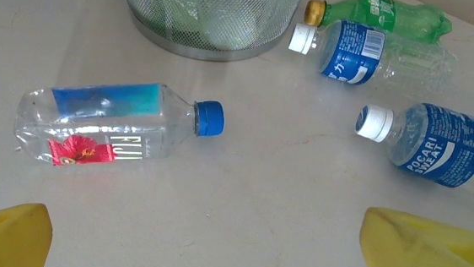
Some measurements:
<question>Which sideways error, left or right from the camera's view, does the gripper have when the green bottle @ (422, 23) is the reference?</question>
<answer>Left.</answer>
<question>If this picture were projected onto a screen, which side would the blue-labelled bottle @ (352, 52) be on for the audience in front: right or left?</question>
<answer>Right.</answer>
